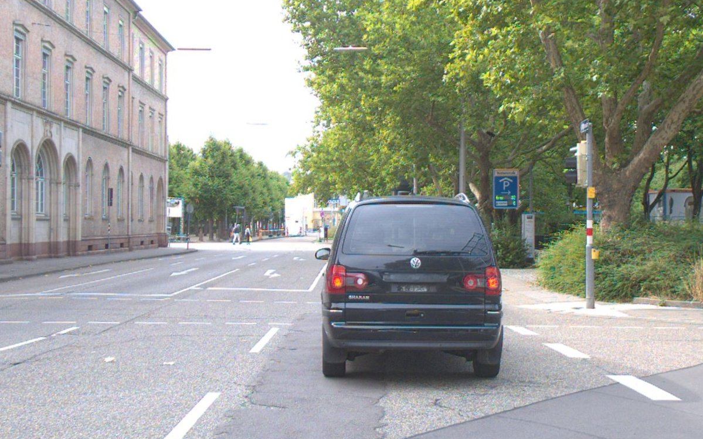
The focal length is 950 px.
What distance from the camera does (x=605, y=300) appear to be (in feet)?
64.5

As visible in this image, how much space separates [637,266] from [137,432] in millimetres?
14628

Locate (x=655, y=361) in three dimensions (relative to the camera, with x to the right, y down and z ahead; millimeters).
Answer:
(3390, 1511, 10480)

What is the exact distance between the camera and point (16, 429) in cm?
688

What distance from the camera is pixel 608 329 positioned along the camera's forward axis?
14.6m

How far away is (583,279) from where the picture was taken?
20.6 metres

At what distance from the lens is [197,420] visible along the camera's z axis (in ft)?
24.0

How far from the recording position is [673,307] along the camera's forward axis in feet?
58.8

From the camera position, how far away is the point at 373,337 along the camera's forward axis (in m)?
8.35

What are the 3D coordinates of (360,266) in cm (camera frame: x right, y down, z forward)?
(9, 40, 836)

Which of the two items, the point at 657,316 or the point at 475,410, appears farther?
the point at 657,316

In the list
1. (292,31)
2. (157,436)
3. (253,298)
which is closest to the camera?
(157,436)

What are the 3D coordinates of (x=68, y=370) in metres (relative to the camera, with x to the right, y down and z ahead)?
(-2.90, 1.48, 9.82)

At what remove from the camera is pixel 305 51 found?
40879 millimetres

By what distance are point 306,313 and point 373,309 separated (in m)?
8.85

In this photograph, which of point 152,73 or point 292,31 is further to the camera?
point 152,73

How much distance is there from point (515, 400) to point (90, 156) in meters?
41.4

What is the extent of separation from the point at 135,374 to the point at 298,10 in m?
31.2

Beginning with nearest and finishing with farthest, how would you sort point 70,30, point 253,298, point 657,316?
point 657,316 < point 253,298 < point 70,30

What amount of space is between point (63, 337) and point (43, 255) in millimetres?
29192

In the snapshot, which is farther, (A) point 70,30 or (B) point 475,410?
(A) point 70,30

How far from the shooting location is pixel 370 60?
39.1 meters

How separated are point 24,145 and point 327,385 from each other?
3141 centimetres
